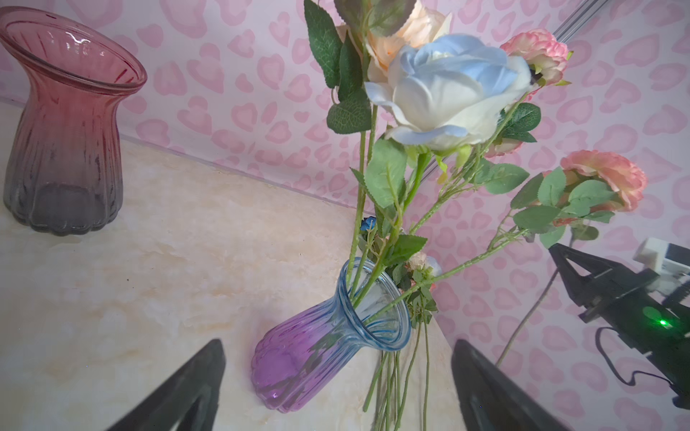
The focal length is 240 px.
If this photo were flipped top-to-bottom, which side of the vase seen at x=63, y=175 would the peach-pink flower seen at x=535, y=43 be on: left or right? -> Right.
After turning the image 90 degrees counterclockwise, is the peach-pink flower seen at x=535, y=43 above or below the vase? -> Above.
